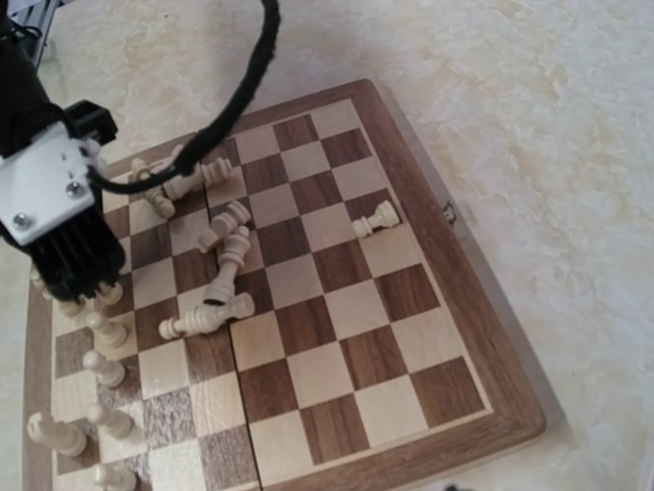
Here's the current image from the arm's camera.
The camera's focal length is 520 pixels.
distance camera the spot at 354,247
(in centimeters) I'd say 31.4 centimeters.
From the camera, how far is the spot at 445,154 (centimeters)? Close to 37.5 centimeters.
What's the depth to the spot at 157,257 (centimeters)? About 33.7 centimeters from the camera.
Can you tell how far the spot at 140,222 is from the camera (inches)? It's roughly 14.1 inches from the lens.
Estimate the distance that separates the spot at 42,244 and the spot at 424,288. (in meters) Best guess: 0.196 meters.
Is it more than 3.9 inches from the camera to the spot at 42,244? yes
